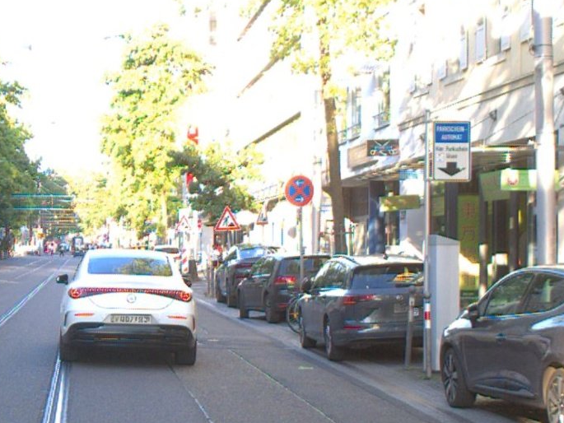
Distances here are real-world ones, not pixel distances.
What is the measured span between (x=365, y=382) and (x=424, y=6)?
20.5 m

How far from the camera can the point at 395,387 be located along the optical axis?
51.7 feet

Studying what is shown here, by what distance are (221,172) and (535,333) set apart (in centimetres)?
3210

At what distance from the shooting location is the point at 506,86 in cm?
2825

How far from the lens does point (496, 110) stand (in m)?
29.2

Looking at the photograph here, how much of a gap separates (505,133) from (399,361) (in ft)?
34.9

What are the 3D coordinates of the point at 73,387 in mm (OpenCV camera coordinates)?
(-2253, 1823, 14300)

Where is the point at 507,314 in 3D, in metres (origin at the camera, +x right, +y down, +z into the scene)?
(2.11, 0.94, 13.04)

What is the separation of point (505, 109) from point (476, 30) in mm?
2949

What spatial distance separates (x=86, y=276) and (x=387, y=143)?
21.3 m

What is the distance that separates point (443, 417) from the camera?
43.3ft

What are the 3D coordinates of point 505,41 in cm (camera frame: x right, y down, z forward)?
(462, -339, 2882)

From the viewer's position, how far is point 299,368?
1767 cm

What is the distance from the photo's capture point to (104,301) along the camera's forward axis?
1636 cm

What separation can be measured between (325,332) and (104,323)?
15.4 ft

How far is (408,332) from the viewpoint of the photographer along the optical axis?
60.7ft

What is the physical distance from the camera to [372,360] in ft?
62.9

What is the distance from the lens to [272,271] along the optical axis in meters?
29.4
